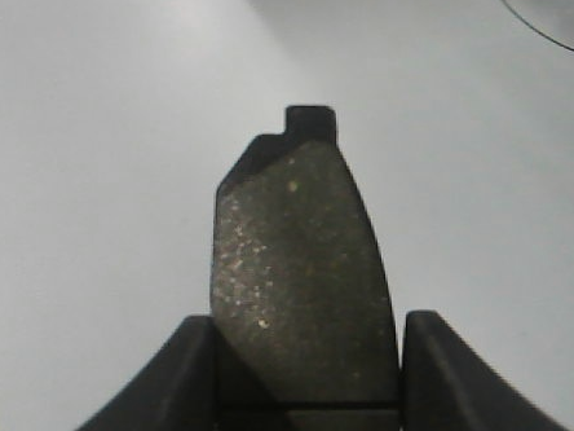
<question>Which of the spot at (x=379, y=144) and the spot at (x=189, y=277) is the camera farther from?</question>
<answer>the spot at (x=379, y=144)</answer>
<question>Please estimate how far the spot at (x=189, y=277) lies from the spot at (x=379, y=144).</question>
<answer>around 2.0 ft</answer>
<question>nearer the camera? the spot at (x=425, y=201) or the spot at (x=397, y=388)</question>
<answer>the spot at (x=397, y=388)</answer>
